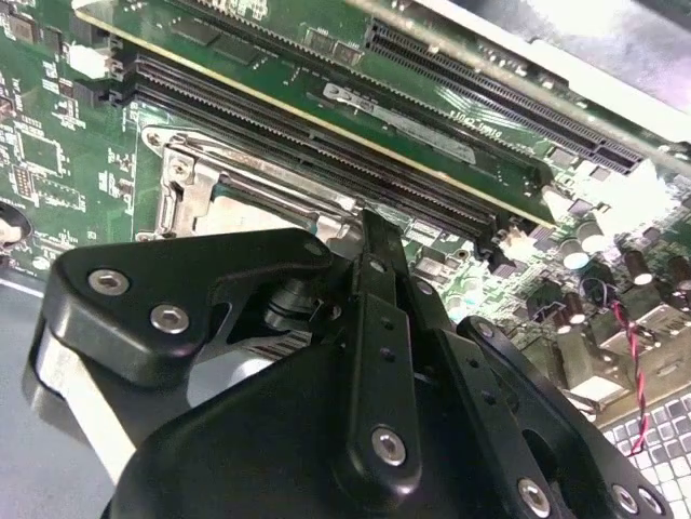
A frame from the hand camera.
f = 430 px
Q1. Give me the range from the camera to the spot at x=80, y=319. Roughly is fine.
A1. 0.07 meters

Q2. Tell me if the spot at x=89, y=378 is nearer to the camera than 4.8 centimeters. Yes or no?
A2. no

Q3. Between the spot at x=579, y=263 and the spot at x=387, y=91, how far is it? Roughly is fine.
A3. 0.10 meters

